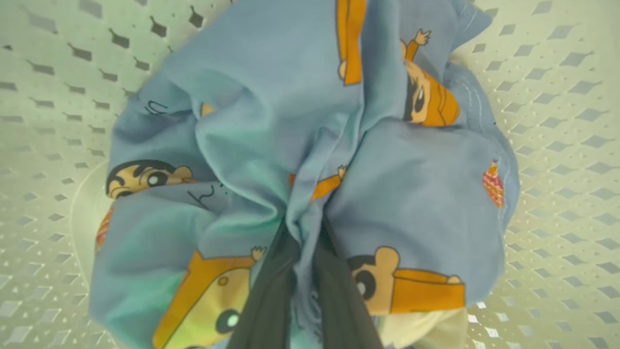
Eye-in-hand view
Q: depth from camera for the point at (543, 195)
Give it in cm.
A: Approximately 12.2 cm.
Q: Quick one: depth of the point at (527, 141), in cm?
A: 12.0 cm or so.
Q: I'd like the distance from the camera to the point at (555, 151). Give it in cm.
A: It's about 11.0 cm away.
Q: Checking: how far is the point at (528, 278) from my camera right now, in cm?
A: I'd estimate 13.8 cm.
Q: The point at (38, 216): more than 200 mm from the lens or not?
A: nope
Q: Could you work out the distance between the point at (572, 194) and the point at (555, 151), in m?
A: roughly 0.021 m
